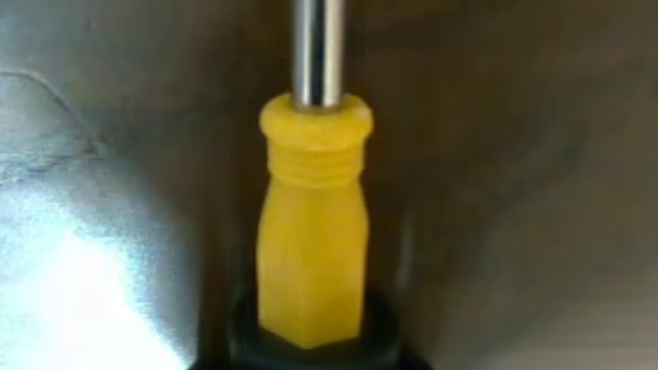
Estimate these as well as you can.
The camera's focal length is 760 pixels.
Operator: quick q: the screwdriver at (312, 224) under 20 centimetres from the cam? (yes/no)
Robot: Yes
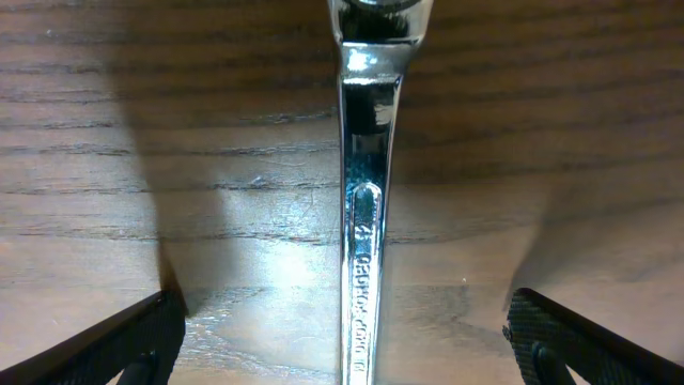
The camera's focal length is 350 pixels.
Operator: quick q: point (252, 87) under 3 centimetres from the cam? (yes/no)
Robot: No
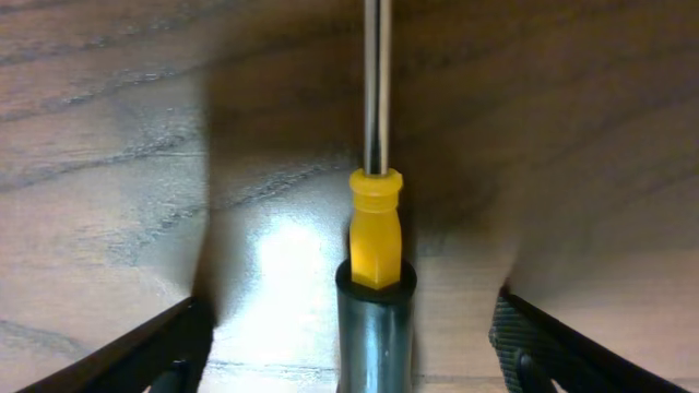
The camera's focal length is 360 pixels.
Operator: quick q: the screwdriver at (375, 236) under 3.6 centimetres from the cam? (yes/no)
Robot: No
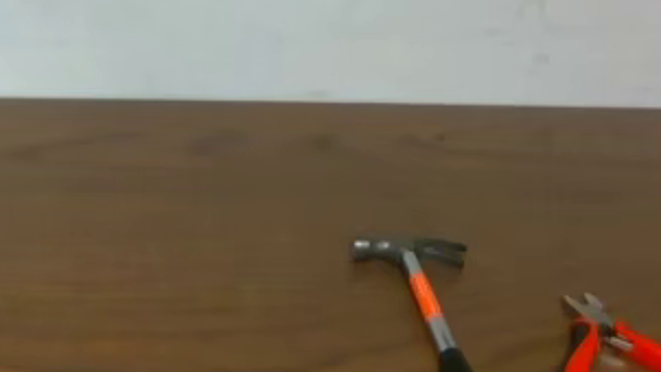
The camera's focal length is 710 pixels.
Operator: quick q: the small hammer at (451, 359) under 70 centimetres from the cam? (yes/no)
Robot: Yes
